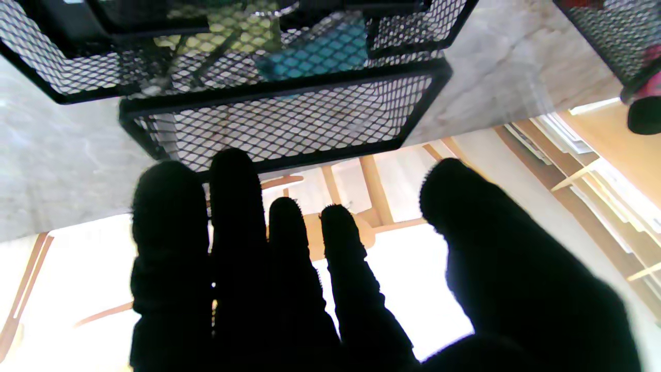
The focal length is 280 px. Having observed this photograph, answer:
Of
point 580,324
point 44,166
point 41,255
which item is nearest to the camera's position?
point 580,324

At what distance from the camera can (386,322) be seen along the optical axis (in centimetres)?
10.2

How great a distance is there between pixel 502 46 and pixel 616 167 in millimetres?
264

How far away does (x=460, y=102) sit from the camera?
1.005ft

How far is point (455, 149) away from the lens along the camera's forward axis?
1.243ft

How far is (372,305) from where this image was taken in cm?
10.8

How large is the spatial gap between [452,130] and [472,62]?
133mm

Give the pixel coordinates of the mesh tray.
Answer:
(289,123)

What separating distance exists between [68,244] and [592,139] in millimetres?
687

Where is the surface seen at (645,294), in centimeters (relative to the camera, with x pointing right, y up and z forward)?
(31.2, -10.3, 26.6)

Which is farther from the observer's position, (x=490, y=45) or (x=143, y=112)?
(x=490, y=45)

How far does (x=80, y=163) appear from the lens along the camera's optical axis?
0.772 feet

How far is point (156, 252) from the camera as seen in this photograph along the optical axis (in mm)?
63

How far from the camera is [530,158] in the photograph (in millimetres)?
364

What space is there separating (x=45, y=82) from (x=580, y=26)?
30.1 cm

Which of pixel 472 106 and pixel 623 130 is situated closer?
pixel 472 106

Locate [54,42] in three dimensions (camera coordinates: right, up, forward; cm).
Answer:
(-13.2, 7.2, 13.6)

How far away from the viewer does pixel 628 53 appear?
0.154 meters
